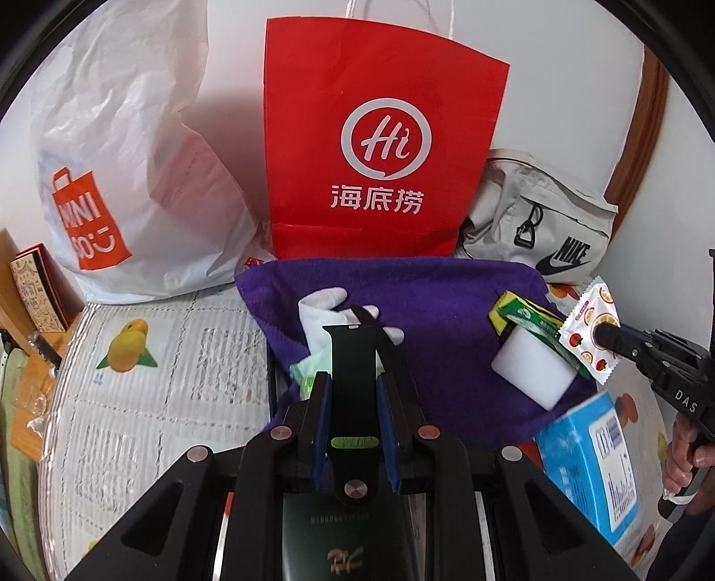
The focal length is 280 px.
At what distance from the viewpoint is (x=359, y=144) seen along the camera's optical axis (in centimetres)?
22.0

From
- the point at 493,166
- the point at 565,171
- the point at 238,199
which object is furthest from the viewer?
the point at 565,171

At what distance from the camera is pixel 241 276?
243 mm

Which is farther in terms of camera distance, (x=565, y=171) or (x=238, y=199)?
(x=565, y=171)

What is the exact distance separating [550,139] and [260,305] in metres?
0.535

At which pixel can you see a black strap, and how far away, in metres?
[351, 344], 0.137 metres

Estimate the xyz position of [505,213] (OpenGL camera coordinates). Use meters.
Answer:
(0.204, 0.130, -0.311)

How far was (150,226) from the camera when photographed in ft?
0.543

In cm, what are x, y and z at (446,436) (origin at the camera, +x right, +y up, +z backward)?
(2.9, -3.9, -7.5)

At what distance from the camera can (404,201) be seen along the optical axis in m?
0.270

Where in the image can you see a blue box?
(586,456)

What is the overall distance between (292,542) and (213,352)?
0.182 meters

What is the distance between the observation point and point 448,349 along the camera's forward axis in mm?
262

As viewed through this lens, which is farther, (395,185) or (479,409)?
(395,185)

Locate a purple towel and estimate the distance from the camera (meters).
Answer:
(447,295), 0.310 meters

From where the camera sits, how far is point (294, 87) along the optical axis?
0.565ft

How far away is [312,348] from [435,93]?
251 millimetres

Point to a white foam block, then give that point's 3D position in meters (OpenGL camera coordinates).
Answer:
(532,376), at (0.167, -0.061, -0.211)

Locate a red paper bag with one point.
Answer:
(380, 148)

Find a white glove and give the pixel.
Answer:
[320, 309]

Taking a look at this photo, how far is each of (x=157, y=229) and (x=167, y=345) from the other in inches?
4.58

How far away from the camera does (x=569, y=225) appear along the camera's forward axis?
0.293m

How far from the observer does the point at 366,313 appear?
252mm
